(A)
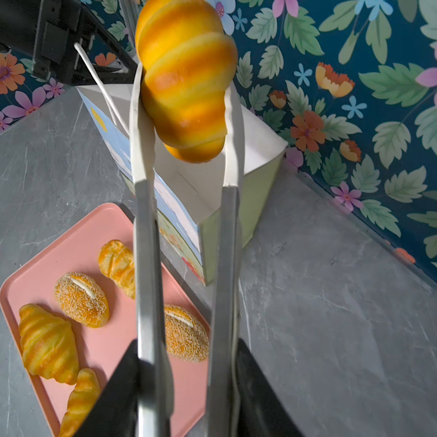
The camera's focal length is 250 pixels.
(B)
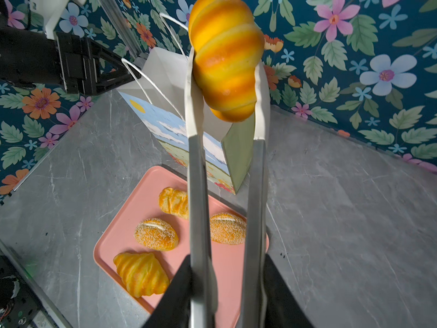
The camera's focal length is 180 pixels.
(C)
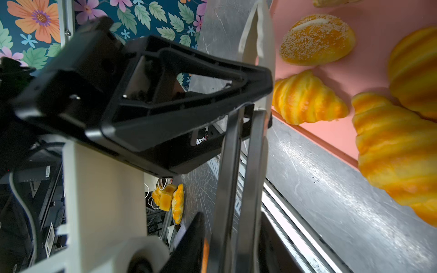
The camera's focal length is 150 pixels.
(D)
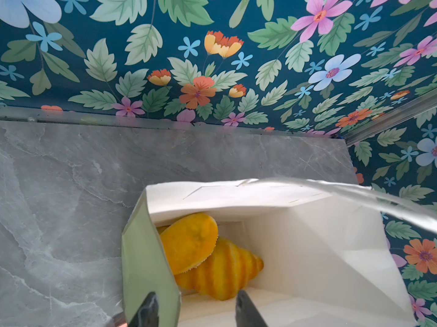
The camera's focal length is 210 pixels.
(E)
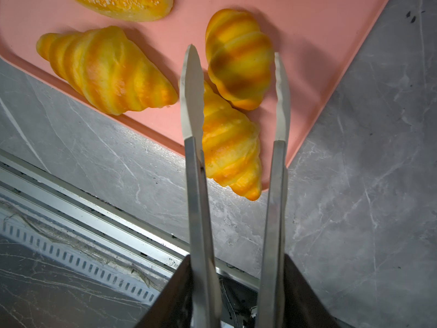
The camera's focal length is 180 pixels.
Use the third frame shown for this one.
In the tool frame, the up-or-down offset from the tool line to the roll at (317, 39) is 10 centimetres up.
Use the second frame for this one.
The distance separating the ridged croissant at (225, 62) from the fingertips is 10 centimetres.
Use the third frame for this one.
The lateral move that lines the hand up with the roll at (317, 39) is 12 centimetres to the right.
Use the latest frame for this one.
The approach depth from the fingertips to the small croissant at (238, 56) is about 13 centimetres.
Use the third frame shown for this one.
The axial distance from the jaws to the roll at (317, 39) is 18 centimetres.
